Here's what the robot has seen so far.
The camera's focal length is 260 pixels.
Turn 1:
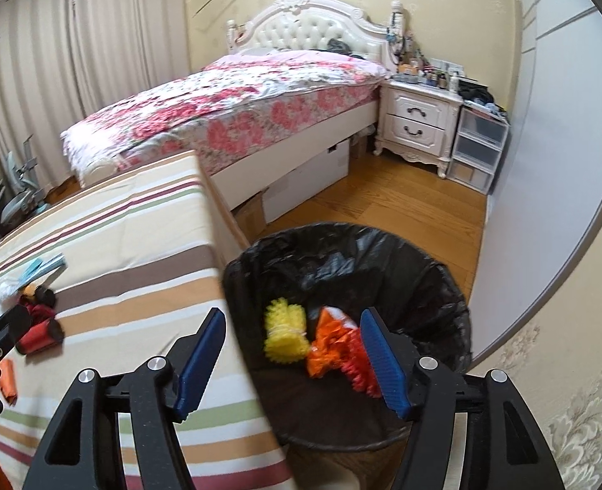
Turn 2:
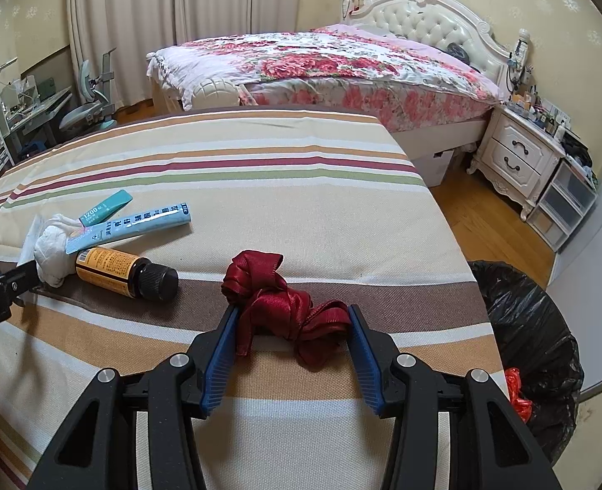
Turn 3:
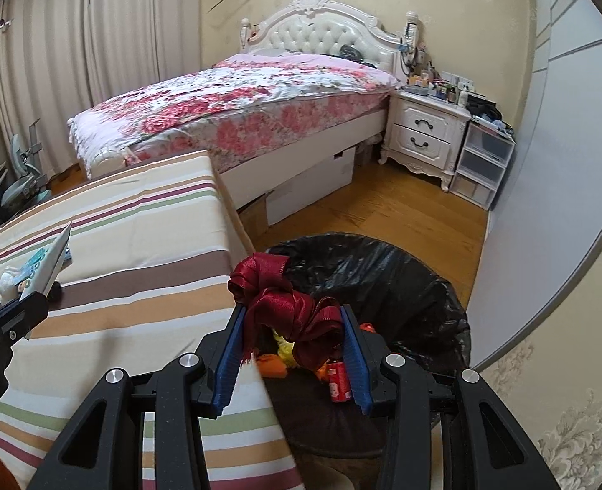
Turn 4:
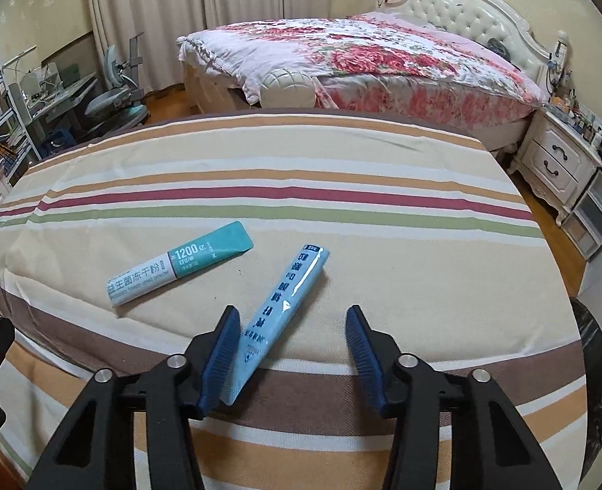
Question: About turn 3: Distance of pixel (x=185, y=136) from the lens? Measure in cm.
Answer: 60.3

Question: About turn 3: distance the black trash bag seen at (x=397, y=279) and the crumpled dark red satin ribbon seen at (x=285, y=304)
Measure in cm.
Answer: 24.9

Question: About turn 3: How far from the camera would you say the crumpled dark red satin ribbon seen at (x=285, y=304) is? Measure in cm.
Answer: 10.7

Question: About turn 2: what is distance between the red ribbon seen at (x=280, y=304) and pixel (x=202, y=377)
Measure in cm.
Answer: 4.6

